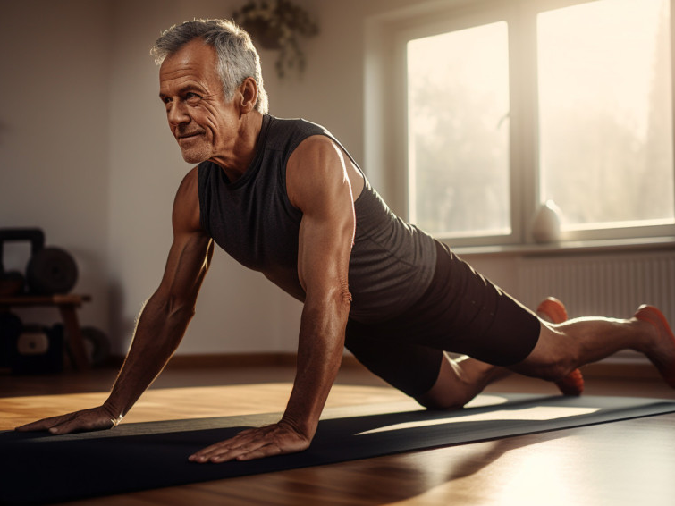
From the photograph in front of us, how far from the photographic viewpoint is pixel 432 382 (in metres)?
2.21

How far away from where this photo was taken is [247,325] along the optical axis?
4870 mm

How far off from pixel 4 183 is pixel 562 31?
3100mm

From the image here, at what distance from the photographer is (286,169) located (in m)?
1.63

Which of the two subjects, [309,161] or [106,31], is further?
[106,31]

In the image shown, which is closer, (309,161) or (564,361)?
(309,161)

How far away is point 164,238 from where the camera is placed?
4818 mm

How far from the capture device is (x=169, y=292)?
6.00 ft

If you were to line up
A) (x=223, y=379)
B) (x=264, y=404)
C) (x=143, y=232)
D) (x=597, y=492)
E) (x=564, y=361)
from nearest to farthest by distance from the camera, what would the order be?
(x=597, y=492) → (x=564, y=361) → (x=264, y=404) → (x=223, y=379) → (x=143, y=232)

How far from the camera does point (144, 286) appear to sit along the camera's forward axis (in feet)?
16.0

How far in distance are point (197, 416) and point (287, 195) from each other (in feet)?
2.95

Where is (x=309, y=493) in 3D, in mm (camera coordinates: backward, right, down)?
(-1182, -38, 327)

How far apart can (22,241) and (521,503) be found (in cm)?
430

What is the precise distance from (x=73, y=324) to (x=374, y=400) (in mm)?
2420

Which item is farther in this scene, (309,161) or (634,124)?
(634,124)

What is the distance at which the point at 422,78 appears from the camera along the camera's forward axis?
4.69m

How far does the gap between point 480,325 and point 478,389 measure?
0.42 meters

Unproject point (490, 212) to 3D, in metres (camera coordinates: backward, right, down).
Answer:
(-4.39, 0.77, -0.21)

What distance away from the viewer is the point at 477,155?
4459 mm

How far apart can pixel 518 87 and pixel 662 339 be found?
215 cm

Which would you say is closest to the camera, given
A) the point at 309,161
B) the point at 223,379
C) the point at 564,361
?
the point at 309,161

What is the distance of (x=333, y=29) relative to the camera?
476cm

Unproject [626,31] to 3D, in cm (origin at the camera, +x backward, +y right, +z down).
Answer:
(-402, 134, -102)
